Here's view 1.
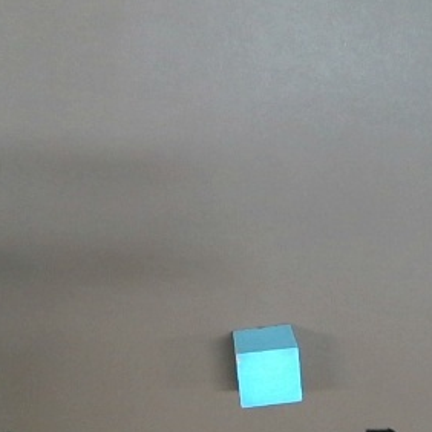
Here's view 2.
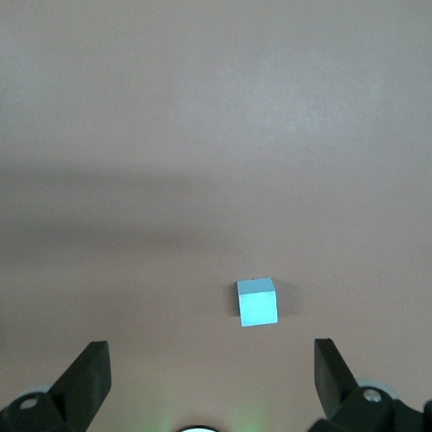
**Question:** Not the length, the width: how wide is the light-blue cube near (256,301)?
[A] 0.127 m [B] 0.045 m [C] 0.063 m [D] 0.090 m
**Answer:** [C] 0.063 m

